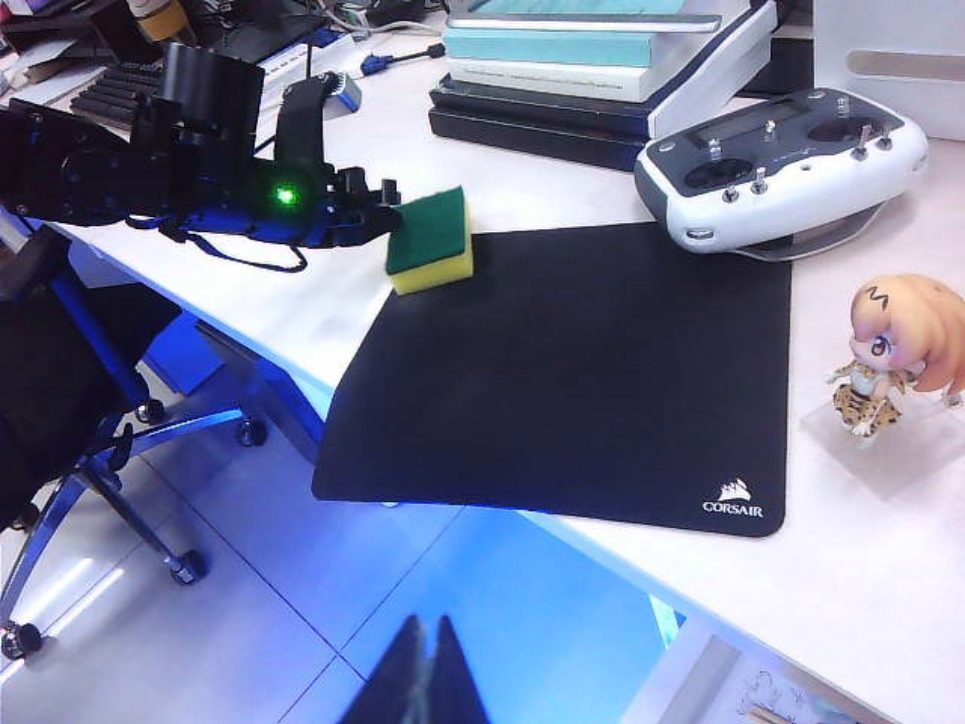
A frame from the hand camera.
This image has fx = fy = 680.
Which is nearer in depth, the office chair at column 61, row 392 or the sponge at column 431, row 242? the sponge
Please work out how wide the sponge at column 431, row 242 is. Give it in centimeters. approximately 7 cm
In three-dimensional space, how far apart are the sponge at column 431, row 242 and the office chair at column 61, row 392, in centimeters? approximately 102 cm
